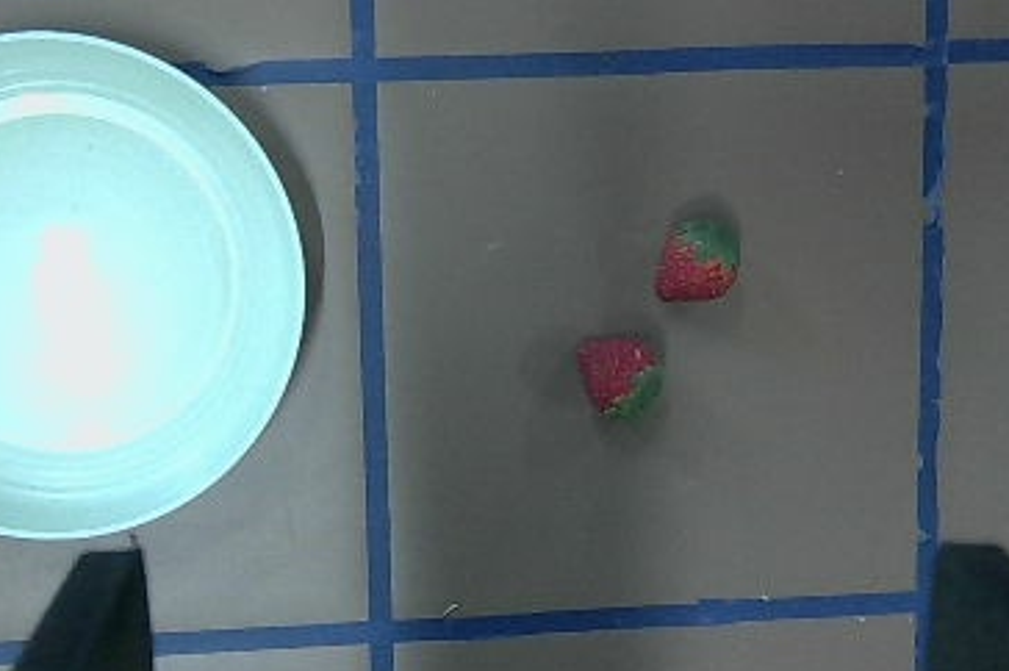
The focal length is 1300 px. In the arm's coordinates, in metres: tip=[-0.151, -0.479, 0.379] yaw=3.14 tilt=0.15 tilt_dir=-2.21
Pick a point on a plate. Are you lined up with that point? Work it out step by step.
Plate: pixel (48, 262)
Where the gripper would land: (411, 274)
Error right in the picture ≈ -0.145 m
Error up in the picture ≈ 0.009 m
Picture right, in the arm's axes = (cos(yaw), sin(yaw)) = (cos(3.14), sin(3.14)) = (-1.000, 0.002)
Picture up, in the arm's axes = (-sin(yaw), cos(yaw)) = (-0.002, -1.000)
Move = error right × picture right + error up × picture up = -0.145 × (-1.000, 0.002) + 0.009 × (-0.002, -1.000) = (0.145, -0.009) m
New position = tip + move = (-0.151, -0.479) + (0.145, -0.009) = (-0.006, -0.488) m
Length of the move = √(0.145² + (-0.009)²) = 0.145 m
Lined up (within 0.02 m)? 0.145 ≥ 0.02, so no
